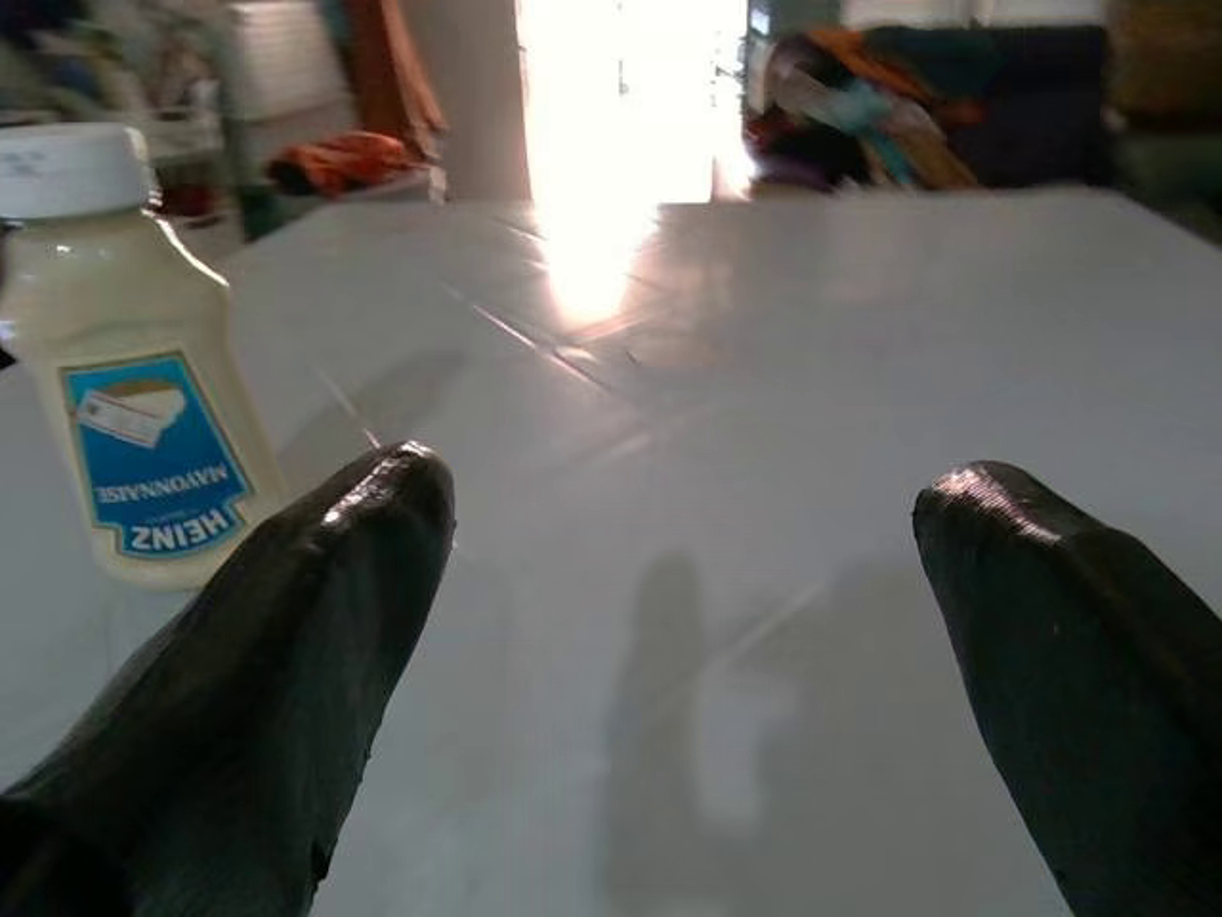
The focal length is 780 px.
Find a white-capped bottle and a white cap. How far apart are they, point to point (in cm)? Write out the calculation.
White-capped bottle: at (117, 319), depth ≈ 22.0 cm
White cap: at (62, 170), depth ≈ 20.4 cm
Gap in the image plane ≈ 3.7 cm
Depth gap = 22.0 − 20.4 = 1.6 cm
Straight-line distance = √(gap in the image plane² + depth gap²) = √(3.7² + 1.6²) = 4.0 cm
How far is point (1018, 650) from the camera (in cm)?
8.0
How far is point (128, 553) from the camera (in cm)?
25.0
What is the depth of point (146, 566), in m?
0.253
